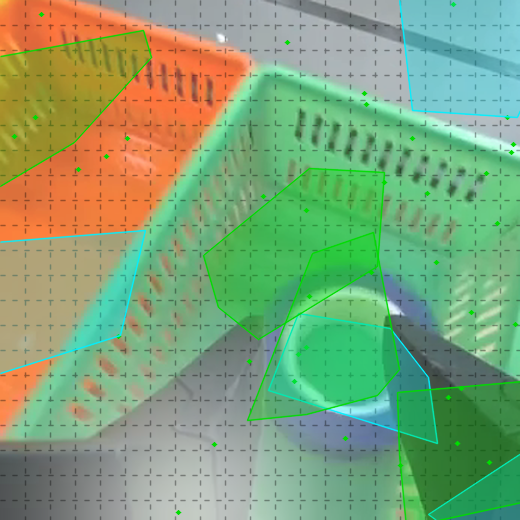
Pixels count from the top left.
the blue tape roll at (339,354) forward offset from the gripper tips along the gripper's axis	0.06 metres
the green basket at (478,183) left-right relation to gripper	right
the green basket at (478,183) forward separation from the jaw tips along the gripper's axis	0.07 metres
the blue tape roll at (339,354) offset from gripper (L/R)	0.01 metres to the right
